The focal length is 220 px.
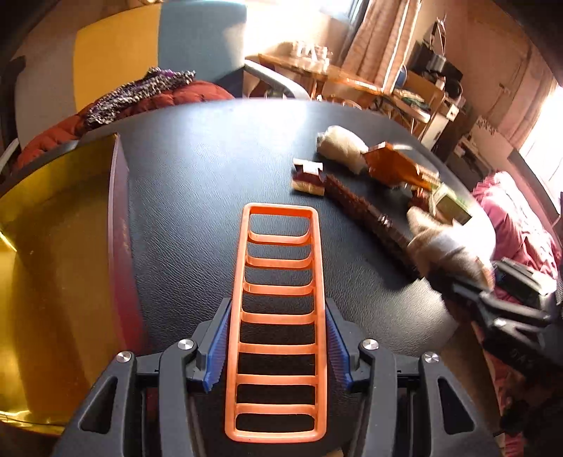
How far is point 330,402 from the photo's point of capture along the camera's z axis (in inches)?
4.94

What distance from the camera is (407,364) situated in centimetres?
6.6

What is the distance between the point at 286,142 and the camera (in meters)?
0.303

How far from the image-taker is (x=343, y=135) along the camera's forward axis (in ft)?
0.916

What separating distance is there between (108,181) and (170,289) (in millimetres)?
170

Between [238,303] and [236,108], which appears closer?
[238,303]

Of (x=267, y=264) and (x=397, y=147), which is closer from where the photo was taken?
(x=267, y=264)

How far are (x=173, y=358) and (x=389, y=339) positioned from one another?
17.2cm

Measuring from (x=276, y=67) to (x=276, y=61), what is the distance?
0.183 meters

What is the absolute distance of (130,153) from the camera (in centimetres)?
23.7

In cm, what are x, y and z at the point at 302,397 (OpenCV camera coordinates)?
(1.8, 10.8, 12.6)

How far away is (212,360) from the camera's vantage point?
2.89 inches

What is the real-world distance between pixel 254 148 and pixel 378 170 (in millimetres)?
174

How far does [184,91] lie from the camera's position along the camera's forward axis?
0.448 meters

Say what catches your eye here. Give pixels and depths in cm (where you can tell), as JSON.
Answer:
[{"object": "gold-lined box", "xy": [52, 264]}, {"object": "orange rack", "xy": [277, 327]}, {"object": "black table", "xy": [218, 165], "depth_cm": 24.5}]

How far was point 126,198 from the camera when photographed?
0.176 meters

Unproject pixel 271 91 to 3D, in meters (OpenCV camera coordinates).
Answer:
(-0.031, -0.908, 1.046)

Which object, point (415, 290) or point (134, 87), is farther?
point (134, 87)
